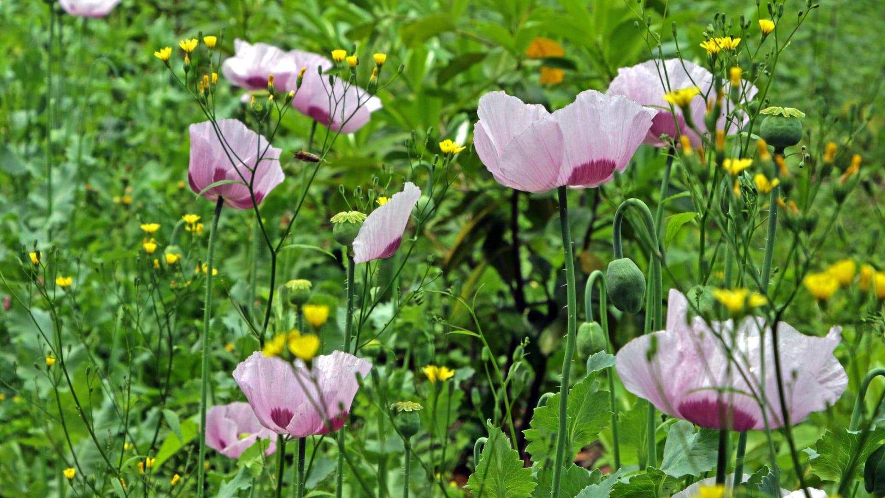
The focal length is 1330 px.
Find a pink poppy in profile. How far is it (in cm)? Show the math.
Location: (730, 373)
Edge pixels: (615, 362), (847, 378)
Size in pixels = √((847 - 615)² + (378 - 362)²) = 233 px
Real size ≈ 9.1 cm
Distance from the camera = focal length · real size / size in pixels = 1330 · 9.1 / 233 = 51.9 cm
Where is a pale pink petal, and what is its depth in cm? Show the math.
Location: (599, 136)
Edge pixels: (562, 184), (628, 98)
Size in pixels = √((628 - 562)² + (184 - 98)²) = 108 px
Real size ≈ 4.8 cm
Distance from the camera = focal length · real size / size in pixels = 1330 · 4.8 / 108 = 59.1 cm
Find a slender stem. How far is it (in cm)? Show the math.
Location: (204, 347)
Edge pixels: (199, 496), (221, 196)
Size in pixels = √((221 - 199)² + (496 - 196)²) = 301 px
Real size ≈ 15.6 cm
Distance from the camera = focal length · real size / size in pixels = 1330 · 15.6 / 301 = 68.9 cm
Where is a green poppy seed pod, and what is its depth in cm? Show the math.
Location: (626, 285)
Edge pixels: (619, 260), (633, 314)
Size in pixels = √((633 - 619)² + (314 - 260)²) = 56 px
Real size ≈ 2.5 cm
Distance from the camera = focal length · real size / size in pixels = 1330 · 2.5 / 56 = 59.4 cm
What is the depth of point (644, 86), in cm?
69.6
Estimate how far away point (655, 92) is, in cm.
69.4
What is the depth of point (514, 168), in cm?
58.9
